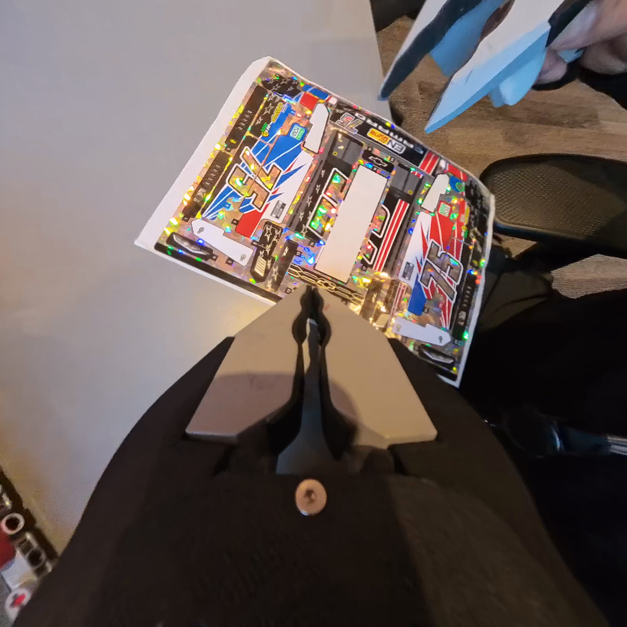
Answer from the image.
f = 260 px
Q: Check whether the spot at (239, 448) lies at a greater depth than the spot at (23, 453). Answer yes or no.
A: No.
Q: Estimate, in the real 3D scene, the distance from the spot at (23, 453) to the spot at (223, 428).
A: 0.12m.
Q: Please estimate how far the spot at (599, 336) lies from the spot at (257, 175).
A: 0.26m.
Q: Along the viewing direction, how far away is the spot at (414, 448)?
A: 0.06m.
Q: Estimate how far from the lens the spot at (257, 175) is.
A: 0.16m.
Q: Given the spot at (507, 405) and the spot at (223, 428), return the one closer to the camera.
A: The spot at (223, 428).
